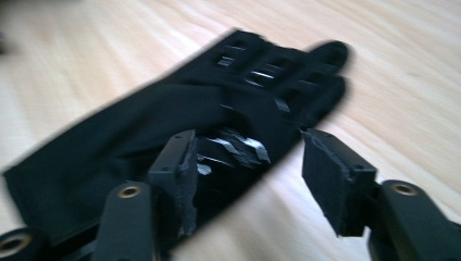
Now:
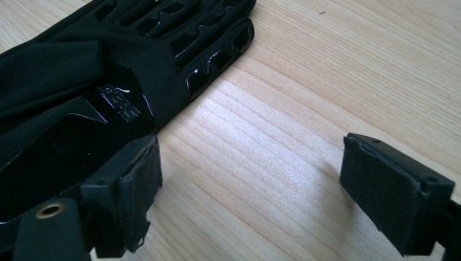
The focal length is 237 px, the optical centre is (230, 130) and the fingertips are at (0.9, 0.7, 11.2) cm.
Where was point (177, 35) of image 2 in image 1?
[284, 88]
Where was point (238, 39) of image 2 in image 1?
[335, 97]
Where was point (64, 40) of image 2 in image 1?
[189, 83]
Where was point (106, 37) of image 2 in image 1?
[223, 84]
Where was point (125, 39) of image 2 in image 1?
[240, 87]
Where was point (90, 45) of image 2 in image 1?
[214, 91]
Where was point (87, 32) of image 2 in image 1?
[206, 77]
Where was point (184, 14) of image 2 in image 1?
[290, 69]
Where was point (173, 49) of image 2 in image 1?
[281, 101]
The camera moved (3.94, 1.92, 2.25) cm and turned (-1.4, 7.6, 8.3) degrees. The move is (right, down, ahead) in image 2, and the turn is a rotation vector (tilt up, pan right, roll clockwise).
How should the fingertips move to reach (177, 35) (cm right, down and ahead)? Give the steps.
In image 1: (284, 88)
Lens distortion: small
With the camera's turn undone = (284, 88) rotated by (1.4, -7.6, -8.3) degrees = (245, 78)
Parallax in x = 245 − 177 = 68 px
Pixels from centre = 245 − 230 = 15 px
Depth = (focal length × move right − pixels from centre × move ahead) / parallax = (237 × 3.94 − 15 × 2.25) / 68 = (933.78 − 33.75) / 68 = 900.03 / 68 = 13.2 cm
Right of the camera = (x − centre x) × depth / focal length = (177 − 230) × 13.2 / 237 = -3.0 cm
Down from the camera = (y − centre y) × depth / focal length = (35 − 130) × 13.2 / 237 = -5.3 cm
From the fingertips = (right, down, depth) − fingertips = (-3.0, -5.3, 13.2) − (0.9, 0.7, 11.2) = (-3.9, -6.0, 2.0) cm
Would closing now pinch that exact spot? no
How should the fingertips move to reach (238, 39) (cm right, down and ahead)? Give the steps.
In image 1: (335, 97)
Lens distortion: small
With the camera's turn undone = (335, 97) rotated by (1.4, -7.6, -8.3) degrees = (294, 81)
Parallax in x = 294 − 238 = 56 px
Pixels from centre = 294 − 230 = 64 px
Depth = (focal length × move right − pixels from centre × move ahead) / parallax = (237 × 3.94 − 64 × 2.25) / 56 = (933.78 − 144) / 56 = 789.78 / 56 = 14.1 cm
Right of the camera = (x − centre x) × depth / focal length = (238 − 230) × 14.1 / 237 = 0.5 cm
Down from the camera = (y − centre y) × depth / focal length = (39 − 130) × 14.1 / 237 = -5.4 cm
From the fingertips = (right, down, depth) − fingertips = (0.5, -5.4, 14.1) − (0.9, 0.7, 11.2) = (-0.4, -6.1, 2.9) cm
Would closing now pinch that exact spot? no
